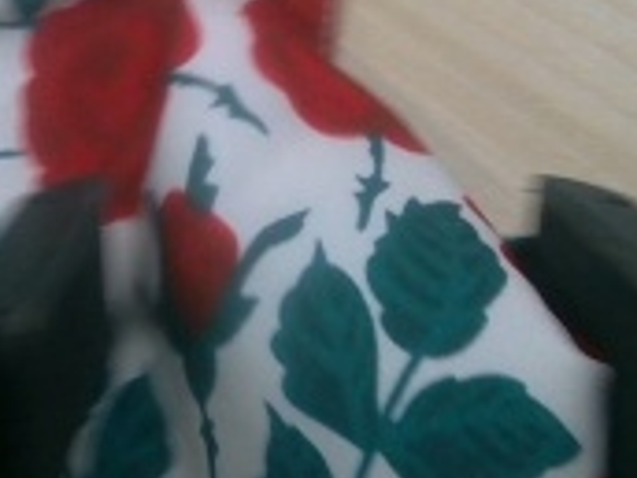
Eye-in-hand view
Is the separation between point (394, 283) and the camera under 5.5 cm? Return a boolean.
false
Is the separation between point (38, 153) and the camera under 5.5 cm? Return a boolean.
false
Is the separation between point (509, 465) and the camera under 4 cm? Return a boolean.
false
